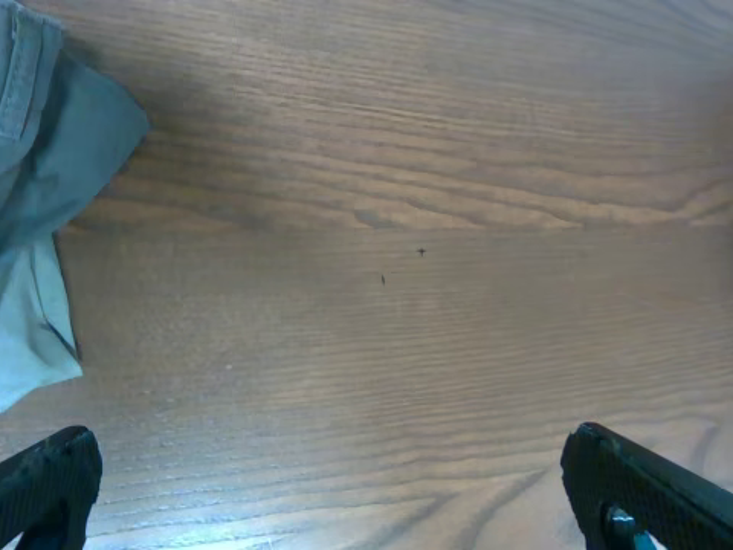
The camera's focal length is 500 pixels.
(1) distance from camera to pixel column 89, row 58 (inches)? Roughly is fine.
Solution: 11in
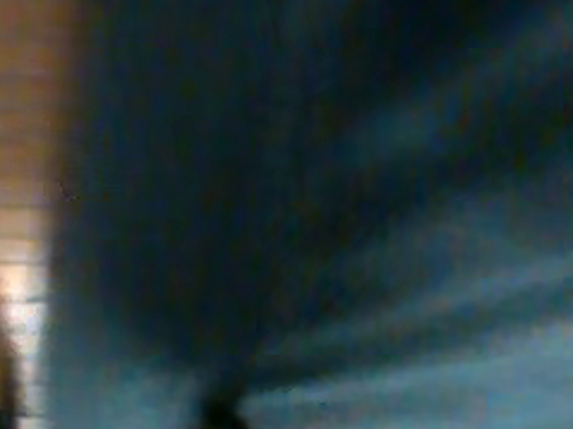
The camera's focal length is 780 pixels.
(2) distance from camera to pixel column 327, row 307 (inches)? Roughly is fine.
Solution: 3in
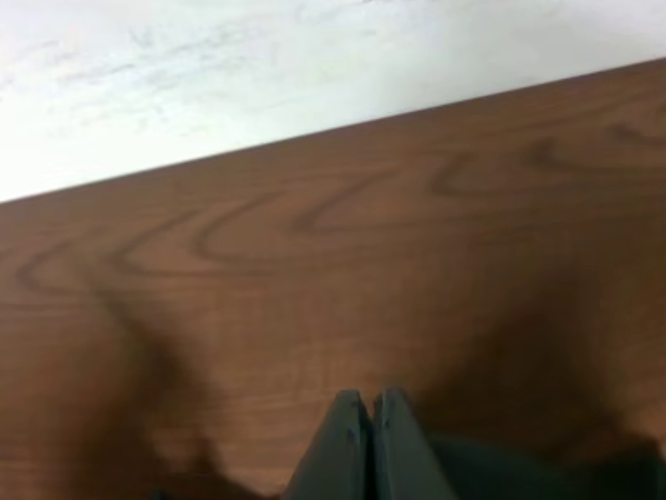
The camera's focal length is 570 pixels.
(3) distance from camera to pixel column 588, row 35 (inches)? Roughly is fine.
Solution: 19in
